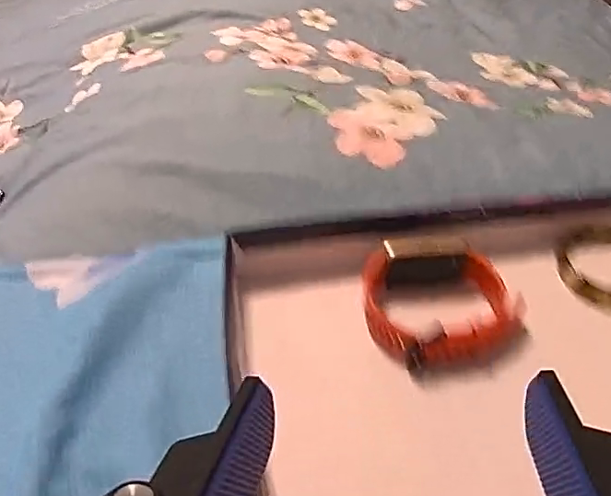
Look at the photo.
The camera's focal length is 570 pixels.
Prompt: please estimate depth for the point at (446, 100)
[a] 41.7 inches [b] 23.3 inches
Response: b

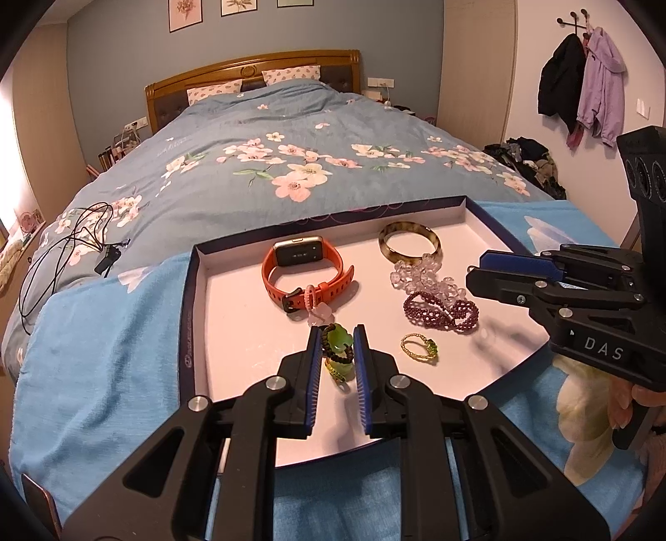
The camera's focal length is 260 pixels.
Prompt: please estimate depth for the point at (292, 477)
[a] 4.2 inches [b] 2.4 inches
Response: a

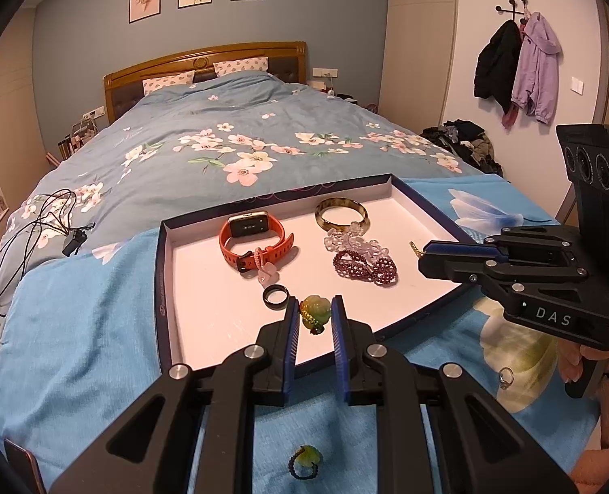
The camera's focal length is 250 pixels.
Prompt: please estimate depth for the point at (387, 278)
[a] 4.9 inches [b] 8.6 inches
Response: b

